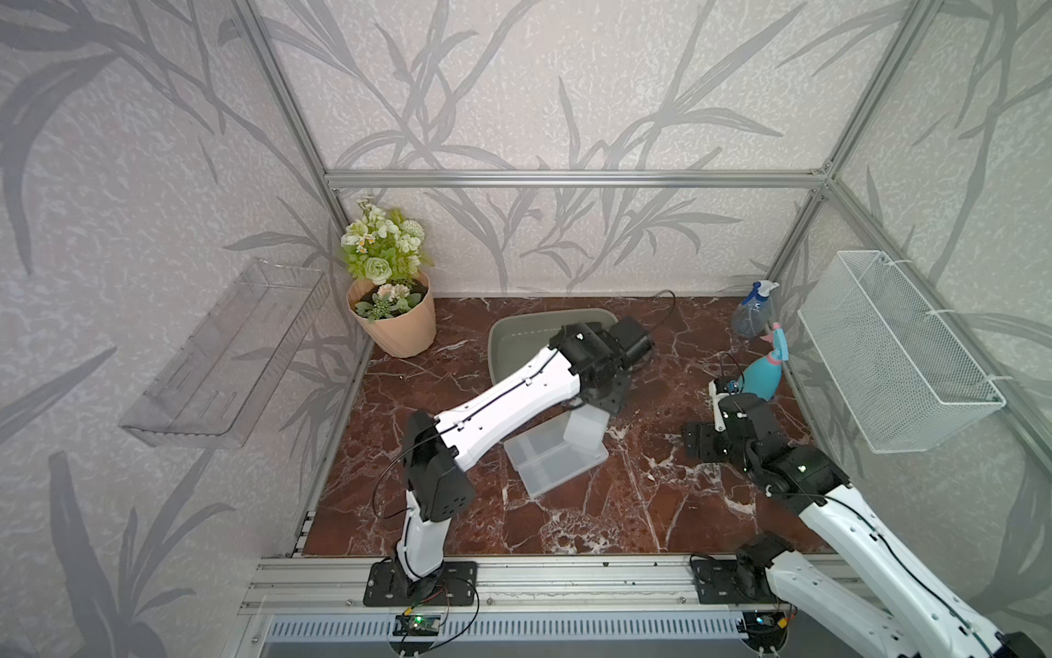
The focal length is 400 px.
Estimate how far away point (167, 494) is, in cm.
60.1
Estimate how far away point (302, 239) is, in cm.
92.3
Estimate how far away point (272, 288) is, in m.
0.812
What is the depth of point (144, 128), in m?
0.561
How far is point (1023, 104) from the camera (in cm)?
58.6
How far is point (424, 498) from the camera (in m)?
0.485
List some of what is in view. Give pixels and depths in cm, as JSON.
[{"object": "clear blue-capped spray bottle", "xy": [749, 319], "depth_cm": 116.4}, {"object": "aluminium front rail", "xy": [508, 588], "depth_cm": 75.7}, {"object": "teal pink-trigger spray bottle", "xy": [767, 372], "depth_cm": 93.3}, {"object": "white wire mesh basket", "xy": [912, 387], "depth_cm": 61.9}, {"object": "artificial white green flowers", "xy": [382, 251], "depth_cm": 92.4}, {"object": "right circuit board with wires", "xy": [766, 629], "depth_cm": 72.4}]
